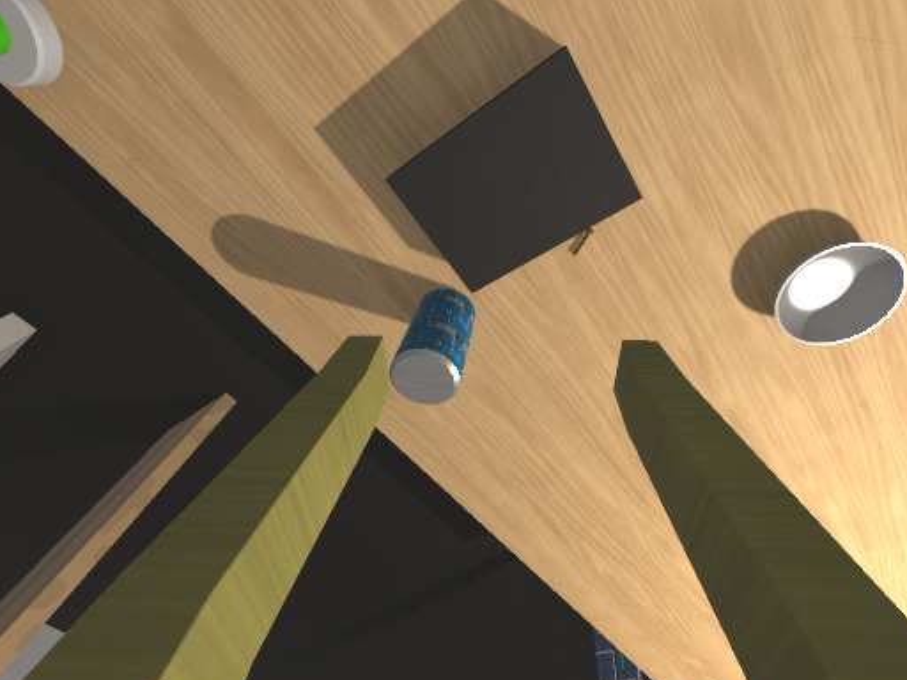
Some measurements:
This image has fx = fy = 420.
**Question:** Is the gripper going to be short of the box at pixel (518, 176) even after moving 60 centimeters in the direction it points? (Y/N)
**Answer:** N

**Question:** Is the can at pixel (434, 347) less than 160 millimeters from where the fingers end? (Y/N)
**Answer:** N

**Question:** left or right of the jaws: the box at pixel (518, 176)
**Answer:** right

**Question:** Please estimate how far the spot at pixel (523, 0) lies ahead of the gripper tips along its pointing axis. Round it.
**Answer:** about 32 centimeters

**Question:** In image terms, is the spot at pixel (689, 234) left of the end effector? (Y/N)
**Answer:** N

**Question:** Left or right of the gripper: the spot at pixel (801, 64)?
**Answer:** right

